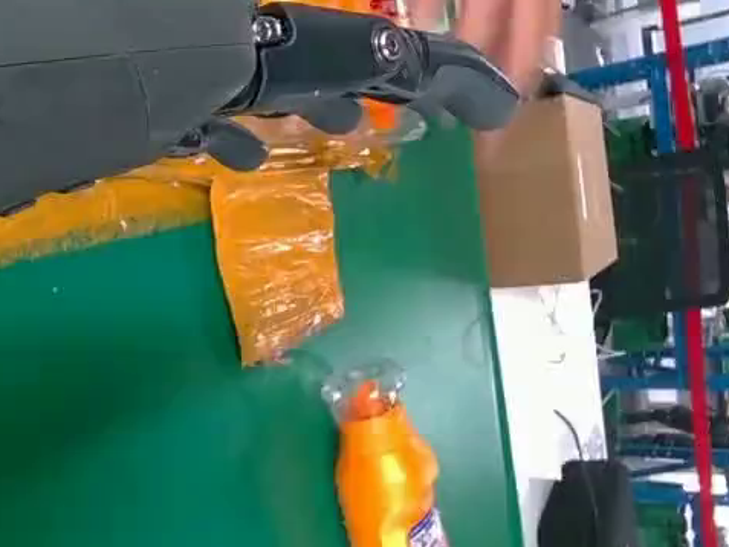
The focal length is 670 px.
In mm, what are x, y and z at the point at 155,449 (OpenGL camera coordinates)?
(-112, -95, -349)

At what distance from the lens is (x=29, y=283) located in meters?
0.293

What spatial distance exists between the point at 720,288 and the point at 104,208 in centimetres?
189.0

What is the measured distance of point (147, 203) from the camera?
358 millimetres

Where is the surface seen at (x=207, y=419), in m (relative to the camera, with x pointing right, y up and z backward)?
(-0.093, -0.086, -0.387)

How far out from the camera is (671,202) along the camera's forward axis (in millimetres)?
1908

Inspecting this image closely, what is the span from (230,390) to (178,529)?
86 millimetres

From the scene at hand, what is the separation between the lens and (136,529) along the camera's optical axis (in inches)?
13.17

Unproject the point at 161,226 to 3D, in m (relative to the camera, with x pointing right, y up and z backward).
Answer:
(-0.113, 0.026, -0.365)

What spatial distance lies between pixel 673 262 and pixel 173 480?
182.9 centimetres

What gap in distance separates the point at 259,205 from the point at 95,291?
0.137 m

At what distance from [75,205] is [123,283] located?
0.153ft

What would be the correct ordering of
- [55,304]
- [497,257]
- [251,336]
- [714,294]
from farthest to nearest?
[714,294]
[497,257]
[251,336]
[55,304]

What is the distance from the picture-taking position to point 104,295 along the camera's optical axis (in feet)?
1.081

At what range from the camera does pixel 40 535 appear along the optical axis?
288 millimetres

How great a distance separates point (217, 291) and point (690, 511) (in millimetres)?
2551

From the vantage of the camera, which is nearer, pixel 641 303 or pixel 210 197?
pixel 210 197

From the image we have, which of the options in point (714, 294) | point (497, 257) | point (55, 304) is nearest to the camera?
point (55, 304)

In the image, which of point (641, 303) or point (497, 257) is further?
point (641, 303)

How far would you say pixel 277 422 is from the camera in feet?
1.457

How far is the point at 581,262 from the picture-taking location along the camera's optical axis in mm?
753

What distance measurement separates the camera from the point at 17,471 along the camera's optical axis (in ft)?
0.922

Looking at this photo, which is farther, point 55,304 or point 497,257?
point 497,257
